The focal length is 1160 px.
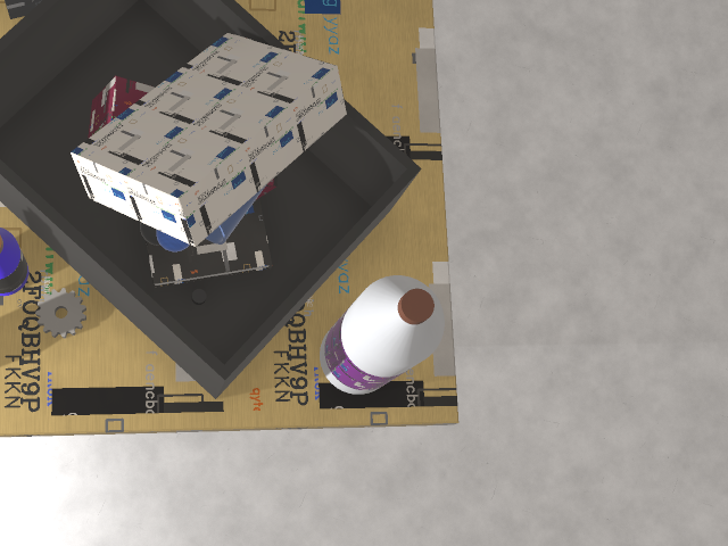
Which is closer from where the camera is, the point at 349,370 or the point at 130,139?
the point at 130,139

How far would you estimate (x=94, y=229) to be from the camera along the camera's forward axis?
4.270 ft

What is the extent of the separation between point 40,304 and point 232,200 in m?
0.31

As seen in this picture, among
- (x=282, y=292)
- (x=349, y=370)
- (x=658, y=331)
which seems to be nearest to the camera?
(x=349, y=370)

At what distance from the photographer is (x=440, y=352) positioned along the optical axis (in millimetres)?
1345

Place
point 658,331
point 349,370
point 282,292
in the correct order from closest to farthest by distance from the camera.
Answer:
point 349,370 → point 282,292 → point 658,331

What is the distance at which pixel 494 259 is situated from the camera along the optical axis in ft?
6.69

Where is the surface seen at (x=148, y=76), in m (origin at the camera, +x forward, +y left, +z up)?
(1.351, 0.252, 0.229)

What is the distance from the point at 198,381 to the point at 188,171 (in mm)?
305

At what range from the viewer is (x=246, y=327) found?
4.292 feet

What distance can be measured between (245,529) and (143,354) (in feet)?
2.19

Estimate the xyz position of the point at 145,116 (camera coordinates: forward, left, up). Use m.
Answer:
(1.135, 0.215, 0.154)

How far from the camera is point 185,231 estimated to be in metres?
1.06

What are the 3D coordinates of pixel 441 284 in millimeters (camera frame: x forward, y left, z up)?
(1363, -91, -14)

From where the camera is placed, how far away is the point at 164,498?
1.85m

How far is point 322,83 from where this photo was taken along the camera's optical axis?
3.728 feet

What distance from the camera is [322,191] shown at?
1358 mm

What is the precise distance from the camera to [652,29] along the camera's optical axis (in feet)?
7.19

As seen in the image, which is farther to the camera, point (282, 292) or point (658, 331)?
point (658, 331)

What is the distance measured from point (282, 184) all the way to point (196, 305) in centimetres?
17.5

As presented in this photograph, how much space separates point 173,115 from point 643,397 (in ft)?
3.89

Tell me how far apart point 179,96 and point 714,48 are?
137.4cm
